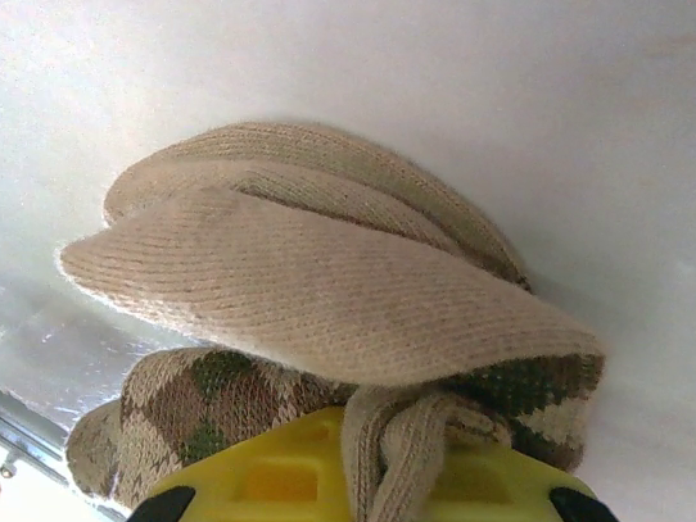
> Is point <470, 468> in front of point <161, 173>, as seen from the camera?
yes
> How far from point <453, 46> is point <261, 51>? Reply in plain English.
The Euclidean distance from point <261, 51> to point <453, 46> measures 0.031 metres.
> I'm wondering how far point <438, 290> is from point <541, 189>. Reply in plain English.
Going straight from point <541, 189> to point <438, 290> covers 0.020 metres.
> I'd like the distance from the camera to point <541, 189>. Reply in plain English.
In camera coordinates, point <541, 189> has a depth of 0.070 metres.
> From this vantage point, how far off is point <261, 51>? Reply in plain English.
Point <261, 51> appears at a camera distance of 0.078 metres.
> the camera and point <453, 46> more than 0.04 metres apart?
yes
